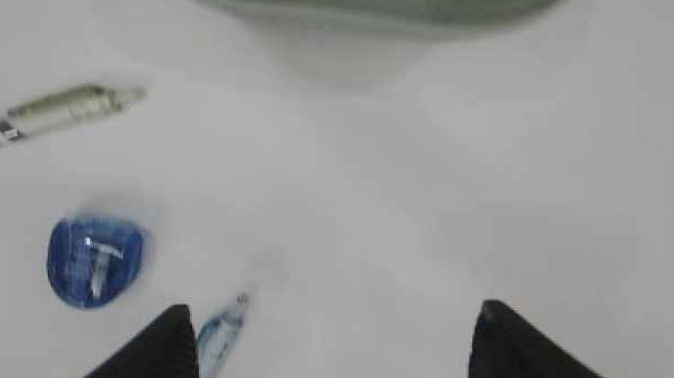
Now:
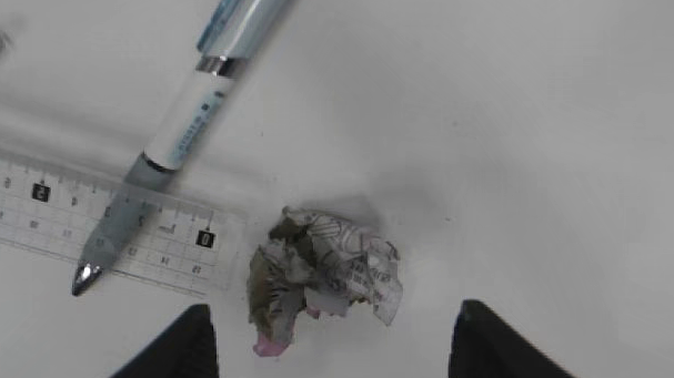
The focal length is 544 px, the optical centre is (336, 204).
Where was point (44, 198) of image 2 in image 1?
out of view
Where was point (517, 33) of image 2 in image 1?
[364, 359]
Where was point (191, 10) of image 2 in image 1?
hidden
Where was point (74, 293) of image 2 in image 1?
out of view
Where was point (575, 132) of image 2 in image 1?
out of view
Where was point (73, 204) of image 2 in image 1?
out of view
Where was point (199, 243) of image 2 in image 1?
out of view
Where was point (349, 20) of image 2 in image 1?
[263, 365]
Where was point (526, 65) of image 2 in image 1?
[374, 376]
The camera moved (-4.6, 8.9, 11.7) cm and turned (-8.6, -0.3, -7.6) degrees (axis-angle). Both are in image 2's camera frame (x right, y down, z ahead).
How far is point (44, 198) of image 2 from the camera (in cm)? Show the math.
In image 1: out of view, so can't triangulate
Depth by eye ≈ 16.5 cm
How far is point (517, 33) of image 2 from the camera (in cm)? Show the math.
In image 1: (364, 359)
Lens distortion: small
Without the rotation = (364, 359) rotated by (8.6, 0.3, 7.6) degrees = (351, 276)
Parallax in y = 276 − 33 = 243 px
Pixels from centre = 276 − 204 = 72 px
Depth = (focal length × move down − pixels from centre × move ahead) ÷ parallax = (544 × 8.9 − 72 × 11.7) ÷ 243 = (4841.6 − 842.4) ÷ 243 = 3999.2 ÷ 243 = 16.5 cm
